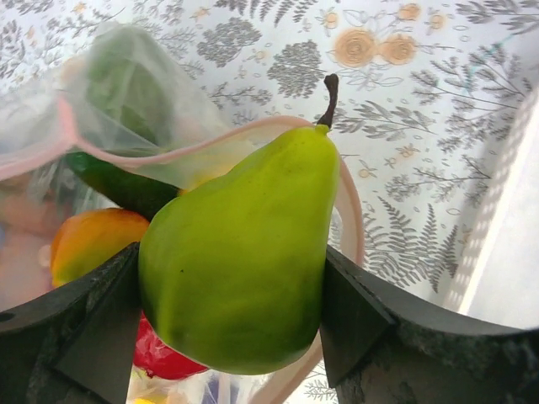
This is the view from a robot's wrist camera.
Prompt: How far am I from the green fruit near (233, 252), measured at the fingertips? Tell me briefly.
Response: The straight-line distance between the gripper tips and the green fruit near (233, 252) is 4.2 cm.

